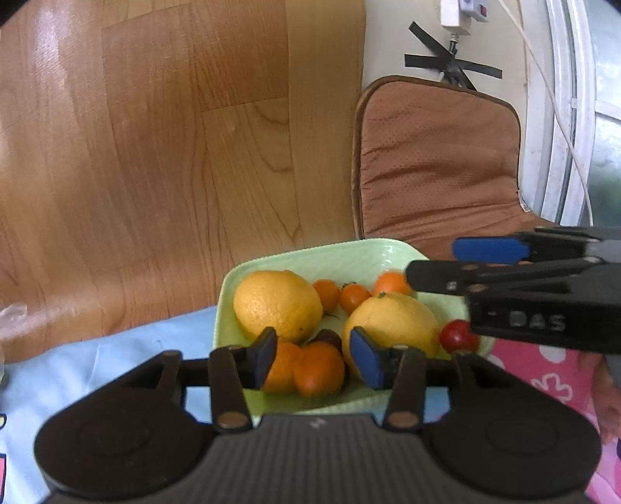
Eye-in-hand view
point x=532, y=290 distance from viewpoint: 8.6 cm
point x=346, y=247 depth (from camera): 27.5 cm
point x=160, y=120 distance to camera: 21.8 cm
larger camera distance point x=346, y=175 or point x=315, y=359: point x=346, y=175
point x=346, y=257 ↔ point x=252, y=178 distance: 13.2 cm
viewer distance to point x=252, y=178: 29.6 cm
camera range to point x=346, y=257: 27.6 cm
